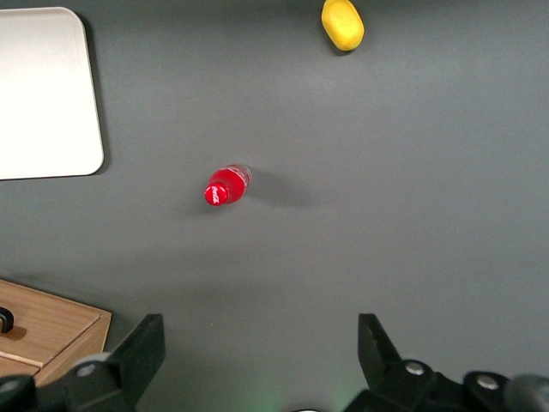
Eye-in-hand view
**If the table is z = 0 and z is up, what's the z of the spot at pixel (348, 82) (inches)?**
0.0 in.

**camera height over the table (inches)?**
23.1 in.

